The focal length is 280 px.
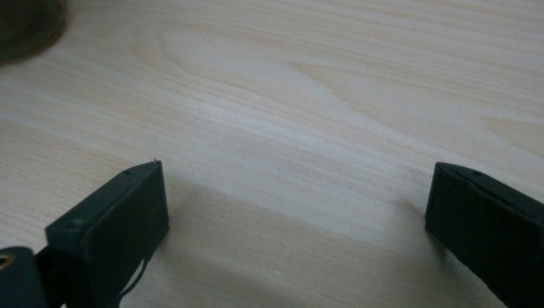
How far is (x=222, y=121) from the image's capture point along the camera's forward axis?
11.8 cm

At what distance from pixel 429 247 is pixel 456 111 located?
0.204 feet

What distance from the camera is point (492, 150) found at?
111mm

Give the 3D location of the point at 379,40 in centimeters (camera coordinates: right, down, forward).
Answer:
(5.4, -5.7, 14.0)

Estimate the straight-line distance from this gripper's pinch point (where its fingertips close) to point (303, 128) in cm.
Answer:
1.8

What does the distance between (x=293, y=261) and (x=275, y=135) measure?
0.160 ft

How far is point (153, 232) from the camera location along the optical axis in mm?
77

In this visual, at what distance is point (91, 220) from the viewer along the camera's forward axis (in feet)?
0.18

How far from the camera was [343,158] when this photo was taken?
10.9 cm

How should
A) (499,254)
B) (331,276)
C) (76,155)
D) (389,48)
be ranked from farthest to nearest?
(389,48)
(76,155)
(331,276)
(499,254)

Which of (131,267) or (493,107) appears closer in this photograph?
(131,267)

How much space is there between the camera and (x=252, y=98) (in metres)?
0.12

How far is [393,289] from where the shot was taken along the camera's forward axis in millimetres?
88

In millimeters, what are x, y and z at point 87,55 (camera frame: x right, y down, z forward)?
(-90, -48, 136)

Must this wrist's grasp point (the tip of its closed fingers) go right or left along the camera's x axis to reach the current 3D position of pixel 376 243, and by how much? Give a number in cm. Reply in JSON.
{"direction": "right", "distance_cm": 2.7}

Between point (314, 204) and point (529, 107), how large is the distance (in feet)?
0.35

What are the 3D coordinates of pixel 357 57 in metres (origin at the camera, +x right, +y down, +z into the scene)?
(0.041, -0.047, 0.135)

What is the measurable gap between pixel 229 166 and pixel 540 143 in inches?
4.94

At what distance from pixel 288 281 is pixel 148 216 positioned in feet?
0.16

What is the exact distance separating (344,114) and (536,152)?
76 millimetres

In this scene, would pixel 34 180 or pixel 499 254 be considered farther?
pixel 34 180

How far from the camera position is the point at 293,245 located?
0.309ft

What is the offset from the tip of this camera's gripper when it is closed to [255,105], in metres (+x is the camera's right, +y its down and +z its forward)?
(-0.016, -0.027, 0.009)

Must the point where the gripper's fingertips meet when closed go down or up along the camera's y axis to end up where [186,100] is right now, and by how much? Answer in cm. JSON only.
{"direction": "up", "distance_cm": 3.0}

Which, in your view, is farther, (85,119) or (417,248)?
(85,119)

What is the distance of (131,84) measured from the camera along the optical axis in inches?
5.02

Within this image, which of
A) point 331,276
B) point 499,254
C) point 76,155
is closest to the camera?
point 499,254
